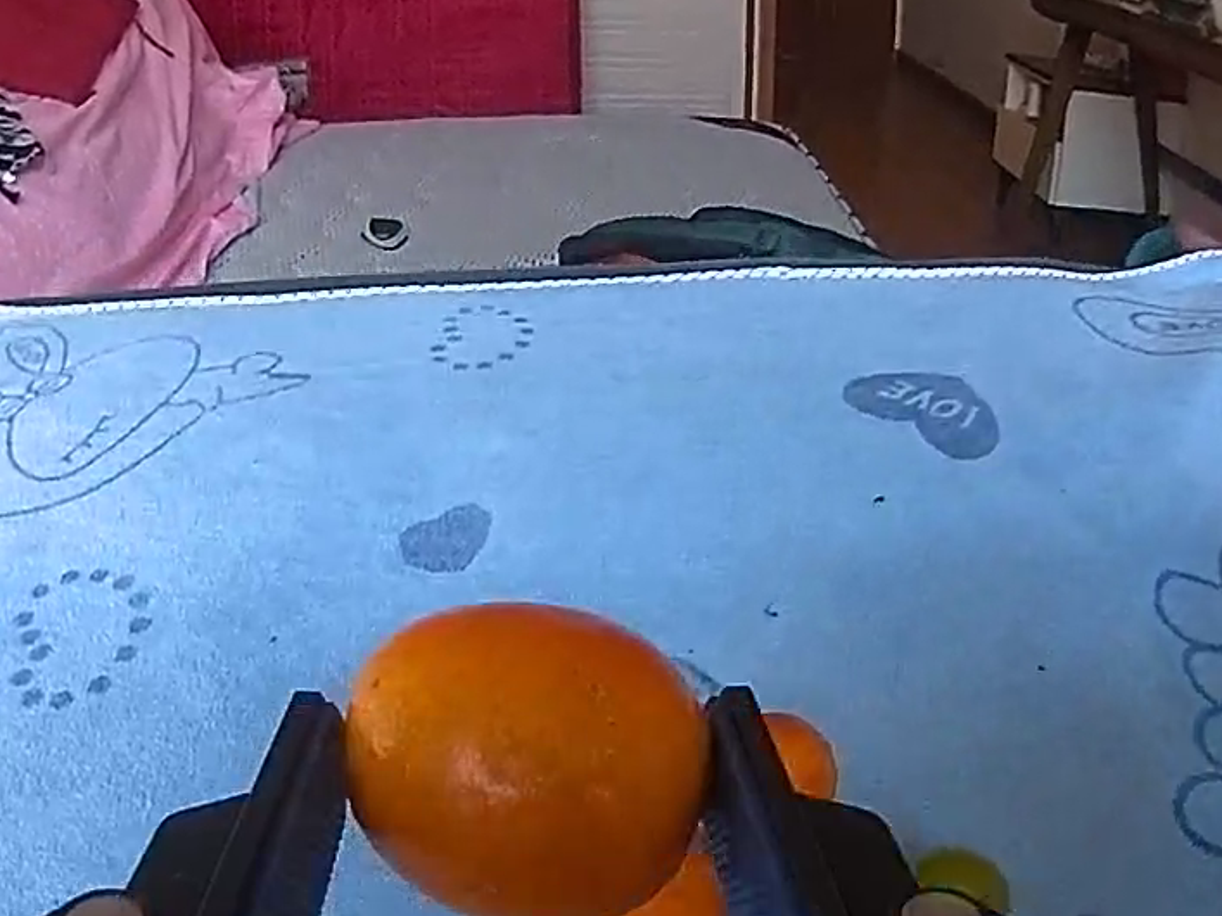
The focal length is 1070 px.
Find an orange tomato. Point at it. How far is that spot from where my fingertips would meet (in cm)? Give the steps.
Where the fingertips would meet: pixel (520, 724), depth ≈ 13.1 cm
Orange tomato: pixel (528, 752), depth ≈ 10.5 cm
Forward = object depth - fingertip depth = 10.5 - 13.1 = -2.6 cm
Right of the fingertips ≈ 0.1 cm
Down from the fingertips ≈ -0.4 cm
Total distance = sqrt(forward^2 + right^2 + down^2) = sqrt((-2.6)^2 + 0.1^2 + (-0.4)^2) = 2.6 cm
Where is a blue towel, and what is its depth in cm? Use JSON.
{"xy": [1027, 533], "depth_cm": 36.0}
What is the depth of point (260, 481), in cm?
40.1
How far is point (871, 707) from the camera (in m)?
0.295
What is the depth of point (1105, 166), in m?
2.555
